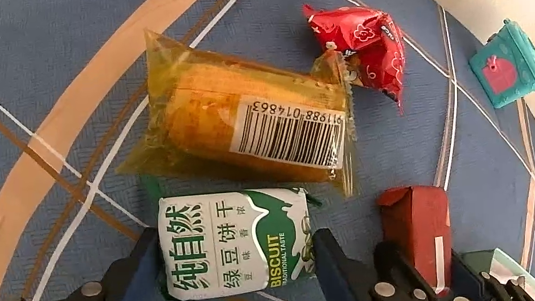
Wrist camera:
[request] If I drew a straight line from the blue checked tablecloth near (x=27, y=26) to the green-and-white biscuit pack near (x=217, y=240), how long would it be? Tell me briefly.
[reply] 7.2 inches
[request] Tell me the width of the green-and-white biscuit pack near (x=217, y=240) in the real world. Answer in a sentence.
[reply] It's about 1.6 inches across.
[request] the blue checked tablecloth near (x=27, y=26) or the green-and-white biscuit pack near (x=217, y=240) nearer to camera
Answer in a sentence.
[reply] Pretty sure it's the green-and-white biscuit pack.
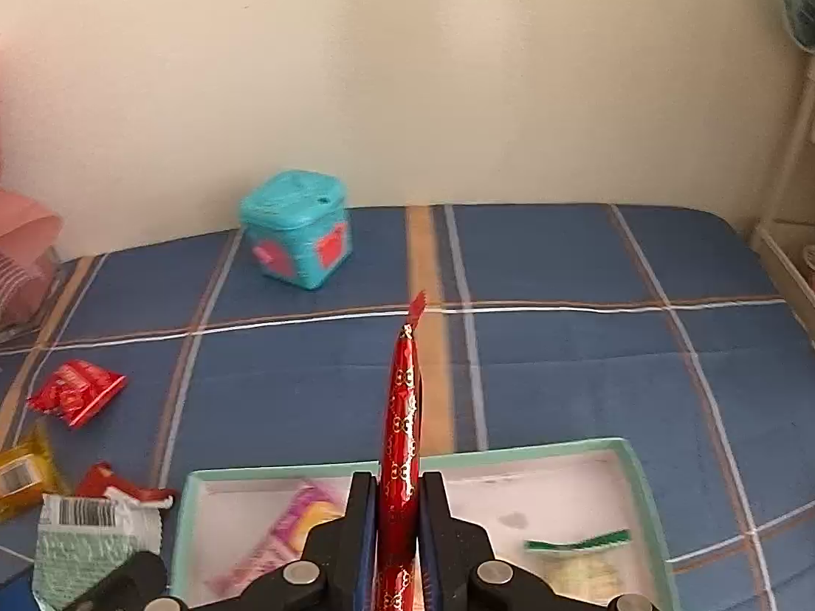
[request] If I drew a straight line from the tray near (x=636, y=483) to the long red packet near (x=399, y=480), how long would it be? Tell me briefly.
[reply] 8.6 inches
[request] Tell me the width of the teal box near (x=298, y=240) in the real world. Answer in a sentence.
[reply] It's about 3.9 inches across.
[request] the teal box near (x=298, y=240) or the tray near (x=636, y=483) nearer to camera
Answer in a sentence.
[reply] Pretty sure it's the tray.
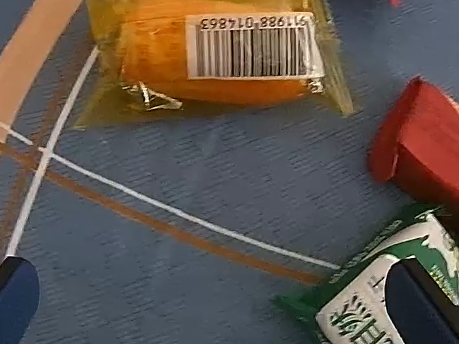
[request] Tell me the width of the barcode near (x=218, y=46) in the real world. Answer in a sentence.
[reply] It's about 0.9 inches across.
